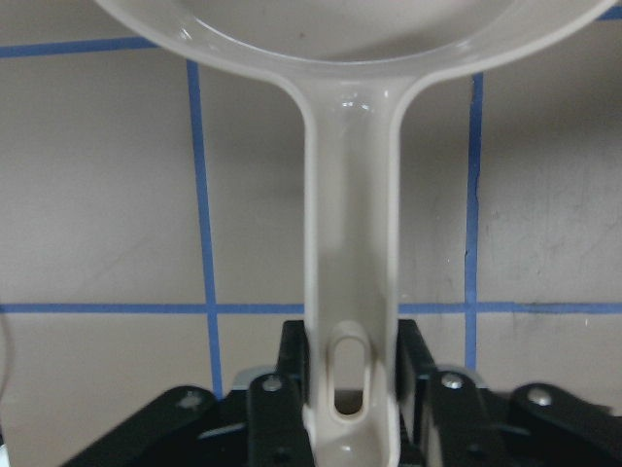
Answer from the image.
Input: I'm trying to tell which is farther from the camera, pixel (447, 27) or pixel (551, 237).
Output: pixel (551, 237)
Input: What's the camera-distance offset of pixel (91, 277) beyond pixel (255, 48)?
Output: 23 centimeters
Input: I wonder if pixel (383, 259) is further away from the camera than pixel (455, 214). Yes or no?
Output: no
Input: Estimate the distance from the camera to pixel (455, 379).
Output: 11 centimeters
Input: dist pixel (255, 48) to pixel (551, 237)?
Output: 31 centimeters
